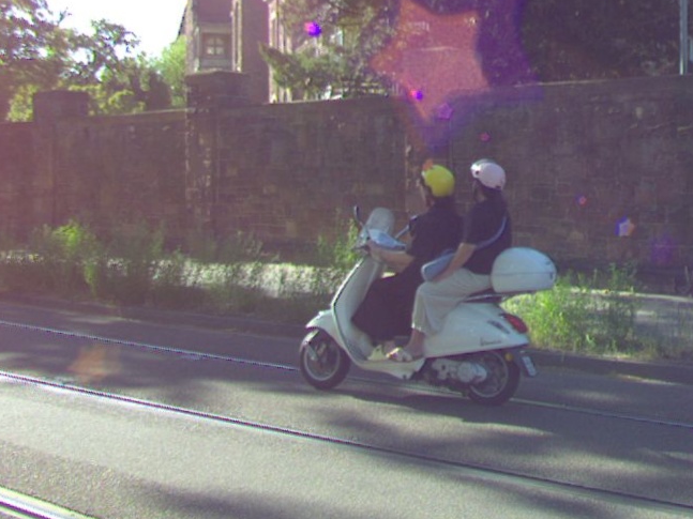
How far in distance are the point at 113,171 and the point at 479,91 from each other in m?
8.17

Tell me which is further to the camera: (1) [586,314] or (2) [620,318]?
(2) [620,318]

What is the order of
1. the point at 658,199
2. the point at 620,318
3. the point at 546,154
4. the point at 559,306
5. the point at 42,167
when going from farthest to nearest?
the point at 42,167
the point at 546,154
the point at 658,199
the point at 620,318
the point at 559,306

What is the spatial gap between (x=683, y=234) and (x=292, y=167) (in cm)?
639

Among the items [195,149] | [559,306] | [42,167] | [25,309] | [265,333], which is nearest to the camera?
[559,306]

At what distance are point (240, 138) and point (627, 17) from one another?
737 cm

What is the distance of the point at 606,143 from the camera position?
11417 millimetres

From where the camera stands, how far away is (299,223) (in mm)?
15387

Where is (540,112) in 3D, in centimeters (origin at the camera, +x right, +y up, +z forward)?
(224, 164, 1210)

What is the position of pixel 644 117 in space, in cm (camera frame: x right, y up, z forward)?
(319, 147, 1103)

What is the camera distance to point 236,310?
437 inches

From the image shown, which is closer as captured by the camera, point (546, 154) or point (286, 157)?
point (546, 154)

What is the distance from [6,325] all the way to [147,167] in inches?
251

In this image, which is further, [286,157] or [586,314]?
[286,157]

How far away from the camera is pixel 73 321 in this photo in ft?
39.4

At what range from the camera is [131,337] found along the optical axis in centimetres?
1070

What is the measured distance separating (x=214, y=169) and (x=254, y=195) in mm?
939

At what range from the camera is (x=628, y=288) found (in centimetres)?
640

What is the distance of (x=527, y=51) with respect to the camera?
18.3 meters

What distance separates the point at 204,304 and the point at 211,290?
0.15 metres

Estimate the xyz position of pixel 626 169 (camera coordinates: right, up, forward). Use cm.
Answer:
(304, 93, 1128)

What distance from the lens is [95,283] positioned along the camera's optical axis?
12423 millimetres

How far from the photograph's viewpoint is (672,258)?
1090 cm
